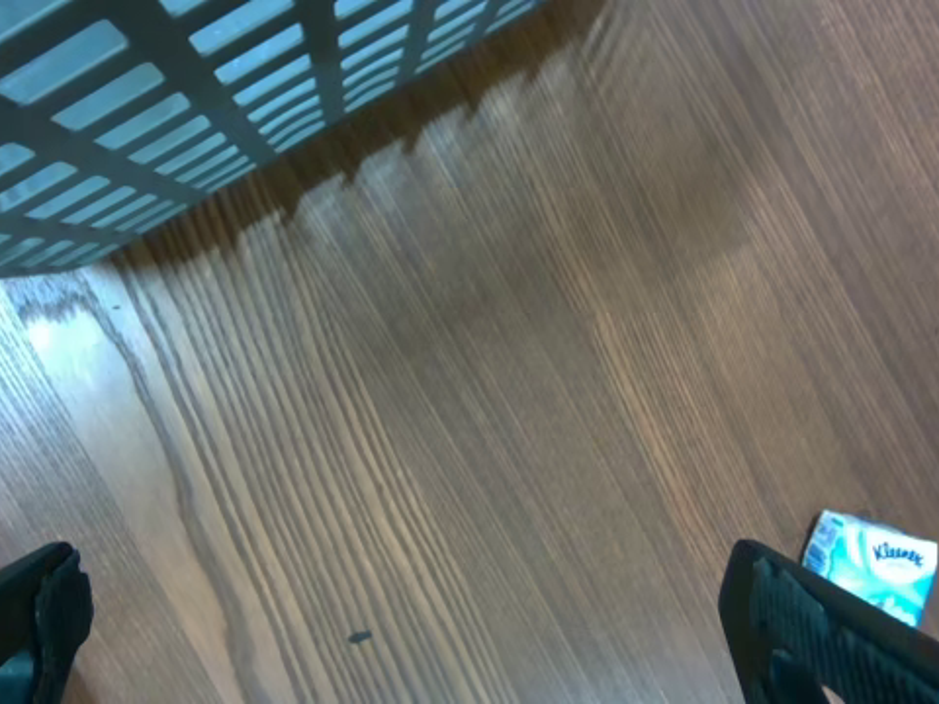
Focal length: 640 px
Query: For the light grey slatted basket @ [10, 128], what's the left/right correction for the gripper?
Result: left by 0.086 m
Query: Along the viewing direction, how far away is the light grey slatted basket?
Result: approx. 0.137 m
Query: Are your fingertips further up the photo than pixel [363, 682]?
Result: yes
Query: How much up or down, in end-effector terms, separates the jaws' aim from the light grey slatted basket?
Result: up by 0.056 m
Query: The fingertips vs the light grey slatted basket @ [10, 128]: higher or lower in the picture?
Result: lower
